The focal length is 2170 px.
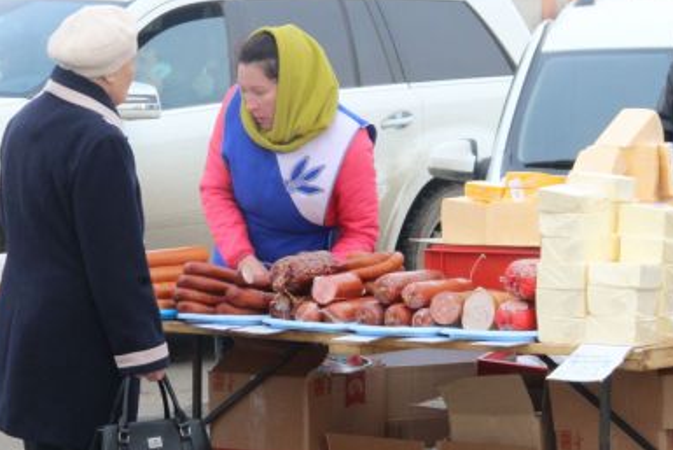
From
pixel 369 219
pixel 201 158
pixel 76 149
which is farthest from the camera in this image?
pixel 201 158

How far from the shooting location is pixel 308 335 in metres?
6.51

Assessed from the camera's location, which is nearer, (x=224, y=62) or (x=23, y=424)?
(x=23, y=424)

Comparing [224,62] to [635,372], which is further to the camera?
[224,62]

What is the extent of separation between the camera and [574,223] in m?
6.22

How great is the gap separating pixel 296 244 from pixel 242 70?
0.65m

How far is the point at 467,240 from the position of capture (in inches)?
270

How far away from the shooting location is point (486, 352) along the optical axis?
22.0 ft

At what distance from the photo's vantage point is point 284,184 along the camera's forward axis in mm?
7389

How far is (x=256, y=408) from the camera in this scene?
7.12 meters

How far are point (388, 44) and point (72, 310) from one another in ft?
24.4

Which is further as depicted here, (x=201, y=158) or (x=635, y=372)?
(x=201, y=158)

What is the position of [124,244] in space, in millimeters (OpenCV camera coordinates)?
(-613, 56, 6324)

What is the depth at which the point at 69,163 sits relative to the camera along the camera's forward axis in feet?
20.8

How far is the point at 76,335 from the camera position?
6440 mm

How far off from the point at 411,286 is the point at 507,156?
135 inches

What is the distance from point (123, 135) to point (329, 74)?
1.11 m

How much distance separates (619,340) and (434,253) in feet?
3.31

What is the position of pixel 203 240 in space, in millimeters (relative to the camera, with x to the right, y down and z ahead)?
(-751, 89, 12319)

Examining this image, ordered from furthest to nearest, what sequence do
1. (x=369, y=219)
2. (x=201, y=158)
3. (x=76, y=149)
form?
(x=201, y=158), (x=369, y=219), (x=76, y=149)

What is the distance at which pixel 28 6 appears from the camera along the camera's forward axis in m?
12.5

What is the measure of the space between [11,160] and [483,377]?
63.1 inches

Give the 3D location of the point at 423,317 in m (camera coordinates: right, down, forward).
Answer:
(0.26, 0.27, 6.43)
